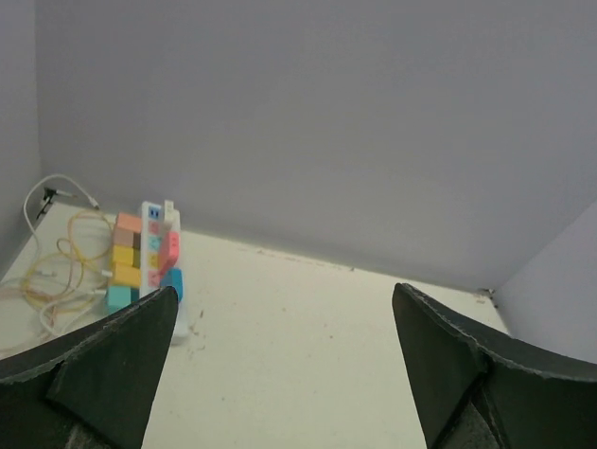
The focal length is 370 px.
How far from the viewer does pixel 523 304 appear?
1000mm

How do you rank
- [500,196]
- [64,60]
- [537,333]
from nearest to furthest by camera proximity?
[64,60]
[500,196]
[537,333]

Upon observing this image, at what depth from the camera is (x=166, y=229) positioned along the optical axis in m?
0.675

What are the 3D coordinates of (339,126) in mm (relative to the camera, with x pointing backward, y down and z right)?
(-699, -185, 77)

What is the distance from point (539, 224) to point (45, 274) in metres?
1.078

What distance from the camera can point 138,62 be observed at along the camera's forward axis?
0.603 metres

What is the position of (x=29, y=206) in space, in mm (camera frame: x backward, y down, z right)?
(-692, -33, -502)

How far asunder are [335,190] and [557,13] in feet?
1.583

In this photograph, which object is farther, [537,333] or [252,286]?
[537,333]

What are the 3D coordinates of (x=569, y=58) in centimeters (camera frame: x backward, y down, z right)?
(-63.7, -29.3, 47.7)

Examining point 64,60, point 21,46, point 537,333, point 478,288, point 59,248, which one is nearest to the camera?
point 21,46

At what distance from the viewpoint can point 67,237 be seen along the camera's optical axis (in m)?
0.670

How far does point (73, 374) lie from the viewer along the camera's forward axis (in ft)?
0.268

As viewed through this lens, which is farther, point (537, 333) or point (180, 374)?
point (537, 333)

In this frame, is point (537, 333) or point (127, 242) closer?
point (127, 242)

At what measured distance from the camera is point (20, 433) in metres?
0.067

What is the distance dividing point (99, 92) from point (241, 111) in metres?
0.240

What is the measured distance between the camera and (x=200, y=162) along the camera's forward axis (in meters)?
0.731

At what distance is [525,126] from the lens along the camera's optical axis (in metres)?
0.725

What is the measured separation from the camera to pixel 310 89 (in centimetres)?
64.9

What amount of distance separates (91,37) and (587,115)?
911mm

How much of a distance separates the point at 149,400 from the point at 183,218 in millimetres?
728

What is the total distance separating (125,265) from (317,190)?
40.1 cm
